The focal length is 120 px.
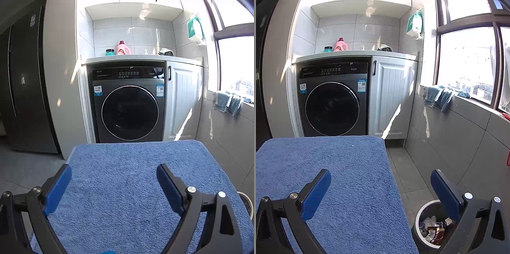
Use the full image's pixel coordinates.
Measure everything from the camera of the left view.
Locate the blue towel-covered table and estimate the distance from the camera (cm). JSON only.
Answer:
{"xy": [135, 176], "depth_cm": 34.4}

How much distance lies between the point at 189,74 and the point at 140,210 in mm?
1083

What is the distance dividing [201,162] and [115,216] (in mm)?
350

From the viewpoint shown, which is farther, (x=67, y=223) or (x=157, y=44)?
(x=157, y=44)

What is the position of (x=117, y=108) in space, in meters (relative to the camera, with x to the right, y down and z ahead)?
(-0.076, -0.148, 0.966)

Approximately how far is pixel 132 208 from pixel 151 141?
2.913 ft

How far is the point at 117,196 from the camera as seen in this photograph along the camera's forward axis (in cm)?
27.5

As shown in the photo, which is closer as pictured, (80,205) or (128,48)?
(80,205)

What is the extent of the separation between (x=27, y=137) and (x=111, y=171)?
4.287 ft

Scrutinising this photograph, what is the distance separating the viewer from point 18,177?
78.2 centimetres

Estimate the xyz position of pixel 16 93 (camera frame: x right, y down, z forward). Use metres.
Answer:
(-1.154, -0.381, 0.834)

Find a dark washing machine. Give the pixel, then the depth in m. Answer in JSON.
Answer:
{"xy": [129, 109], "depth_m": 0.970}

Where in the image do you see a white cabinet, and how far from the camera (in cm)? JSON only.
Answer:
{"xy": [182, 101], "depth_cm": 100.4}

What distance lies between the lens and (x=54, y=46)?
66.7 cm

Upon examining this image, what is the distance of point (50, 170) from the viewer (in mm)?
948

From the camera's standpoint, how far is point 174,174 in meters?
0.340

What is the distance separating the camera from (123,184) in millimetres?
316

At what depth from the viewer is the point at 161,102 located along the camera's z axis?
971 millimetres

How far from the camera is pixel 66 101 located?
0.865 meters

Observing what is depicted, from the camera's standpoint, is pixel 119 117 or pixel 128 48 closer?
pixel 119 117

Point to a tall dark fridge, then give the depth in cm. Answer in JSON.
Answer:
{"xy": [24, 97], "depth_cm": 86.3}
